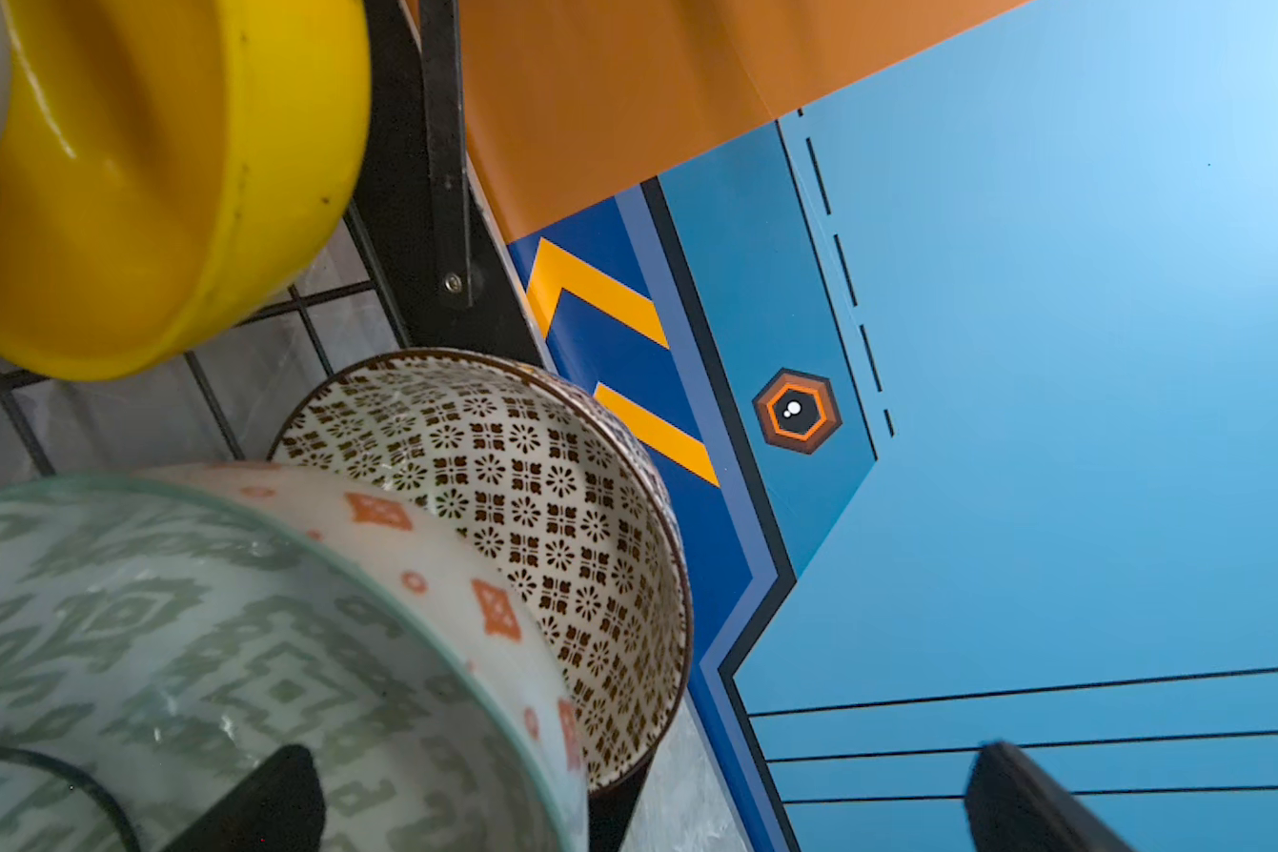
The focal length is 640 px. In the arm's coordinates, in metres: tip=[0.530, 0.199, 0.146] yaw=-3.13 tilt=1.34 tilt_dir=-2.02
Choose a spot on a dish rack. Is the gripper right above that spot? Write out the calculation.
Dish rack: at (434, 274)
Going straight down, the gripper lands at: (589, 781)
Gap right in the image ≈ 0.004 m
Gap up in the image ≈ 0.136 m
Image right, in the arm's axes = (cos(yaw), sin(yaw)) = (cos(-3.13), sin(-3.13)) = (-1.000, -0.012)
Image up, in the arm's axes = (-sin(yaw), cos(yaw)) = (0.012, -1.000)
Move = gap right × image right + gap up × image up = 0.004 × (-1.000, -0.012) + 0.136 × (0.012, -1.000) = (-0.002, -0.136) m
Target = tip + move = (0.530, 0.199) + (-0.002, -0.136) = (0.528, 0.063) m
Distance to move = √((-0.002)² + (-0.136)²) = 0.136 m
Lined up (within 0.02 m)? 0.136 ≥ 0.02, so no
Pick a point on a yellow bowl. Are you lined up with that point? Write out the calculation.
Yellow bowl: at (135, 72)
Going straight down, the gripper lands at: (589, 781)
Gap right in the image ≈ -0.079 m
Gap up in the image ≈ 0.119 m
Image right, in the arm's axes = (cos(yaw), sin(yaw)) = (cos(-3.13), sin(-3.13)) = (-1.000, -0.012)
Image up, in the arm's axes = (-sin(yaw), cos(yaw)) = (0.012, -1.000)
Move = gap right × image right + gap up × image up = -0.079 × (-1.000, -0.012) + 0.119 × (0.012, -1.000) = (0.080, -0.118) m
Target = tip + move = (0.530, 0.199) + (0.080, -0.118) = (0.610, 0.081) m
Distance to move = √(0.080² + (-0.118)²) = 0.143 m
Lined up (within 0.02 m)? 0.143 ≥ 0.02, so no
